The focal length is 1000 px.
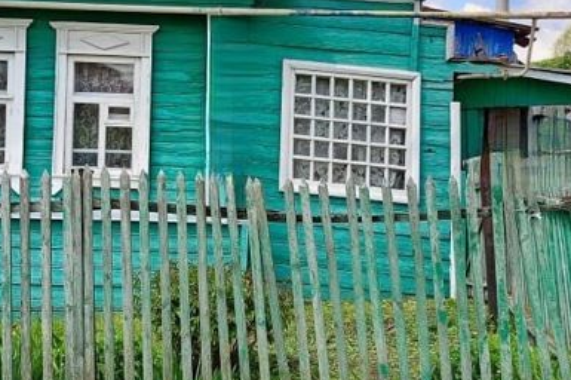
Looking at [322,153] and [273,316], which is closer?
[273,316]

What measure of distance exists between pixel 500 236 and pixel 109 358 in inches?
93.1

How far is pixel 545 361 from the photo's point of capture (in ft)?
19.0

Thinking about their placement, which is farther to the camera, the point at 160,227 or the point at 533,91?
the point at 533,91

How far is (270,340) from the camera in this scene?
6.34 meters

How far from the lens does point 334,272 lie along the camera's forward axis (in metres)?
5.90

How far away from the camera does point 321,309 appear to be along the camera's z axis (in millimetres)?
5871

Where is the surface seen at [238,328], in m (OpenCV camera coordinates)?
(-0.28, 0.78, 5.79)

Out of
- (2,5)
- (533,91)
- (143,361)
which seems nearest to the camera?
(143,361)

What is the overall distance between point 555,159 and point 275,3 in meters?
4.45

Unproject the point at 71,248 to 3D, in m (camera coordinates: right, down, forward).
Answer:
(-1.24, 0.34, 5.80)

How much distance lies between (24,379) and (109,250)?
2.81ft

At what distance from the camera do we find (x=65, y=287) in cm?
573

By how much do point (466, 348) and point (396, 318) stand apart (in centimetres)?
41

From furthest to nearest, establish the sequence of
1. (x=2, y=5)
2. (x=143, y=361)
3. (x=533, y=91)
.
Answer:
1. (x=533, y=91)
2. (x=2, y=5)
3. (x=143, y=361)

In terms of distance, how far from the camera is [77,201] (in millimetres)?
5807

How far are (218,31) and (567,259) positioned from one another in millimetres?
5603

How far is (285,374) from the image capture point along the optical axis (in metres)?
5.79

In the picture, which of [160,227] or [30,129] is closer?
[160,227]

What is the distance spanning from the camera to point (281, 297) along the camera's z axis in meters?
6.20

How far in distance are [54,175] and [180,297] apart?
17.3 ft

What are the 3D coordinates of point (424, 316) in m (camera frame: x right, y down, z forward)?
(0.75, 0.68, 5.68)

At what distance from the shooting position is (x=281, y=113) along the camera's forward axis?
1110 centimetres
